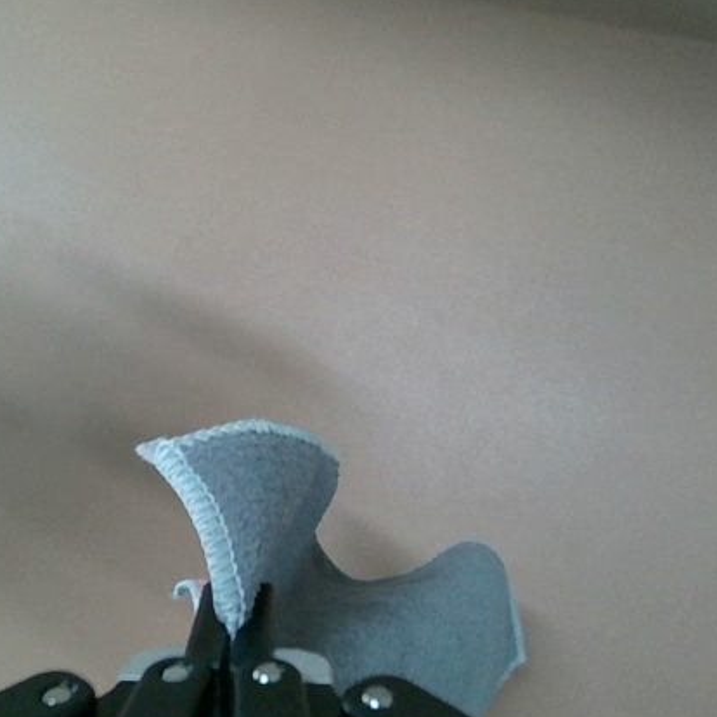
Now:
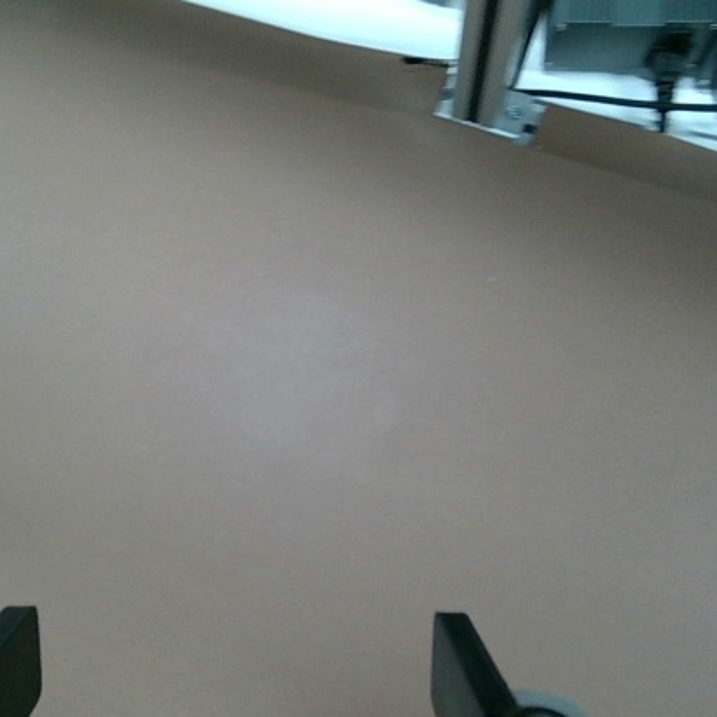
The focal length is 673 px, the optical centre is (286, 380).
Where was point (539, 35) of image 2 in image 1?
out of view
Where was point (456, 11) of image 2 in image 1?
out of view
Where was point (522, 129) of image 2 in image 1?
out of view
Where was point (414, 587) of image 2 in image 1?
out of view
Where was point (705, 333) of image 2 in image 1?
out of view
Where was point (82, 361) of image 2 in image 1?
[360, 321]
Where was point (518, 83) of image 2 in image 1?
out of view
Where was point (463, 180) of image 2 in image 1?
out of view
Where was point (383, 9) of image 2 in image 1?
out of view
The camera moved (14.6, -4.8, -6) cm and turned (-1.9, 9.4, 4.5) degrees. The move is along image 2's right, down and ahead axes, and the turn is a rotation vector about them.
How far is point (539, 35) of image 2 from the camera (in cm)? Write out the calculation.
Same point in image 1: out of view, so can't triangulate
Estimated depth ~ 55.6 cm
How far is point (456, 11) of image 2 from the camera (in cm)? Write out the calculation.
Same point in image 1: out of view, so can't triangulate
Estimated depth ~ 58.9 cm
